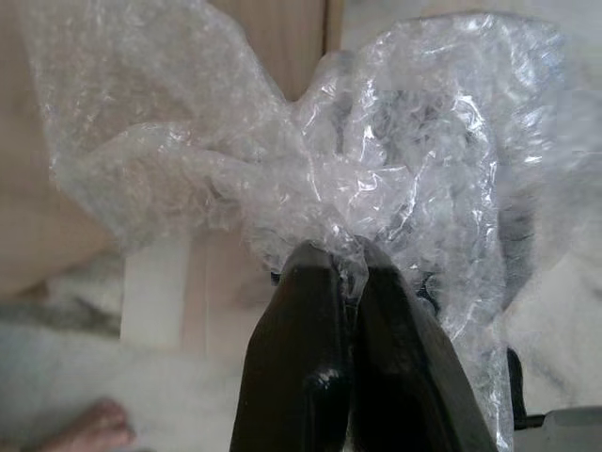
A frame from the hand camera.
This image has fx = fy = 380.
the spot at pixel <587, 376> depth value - 632 mm
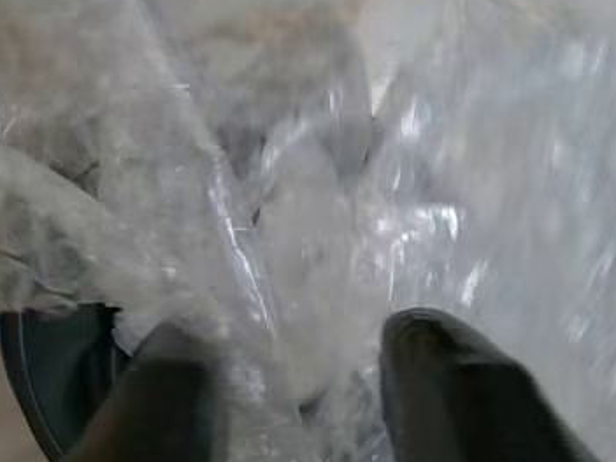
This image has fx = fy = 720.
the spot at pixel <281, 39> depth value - 823 mm
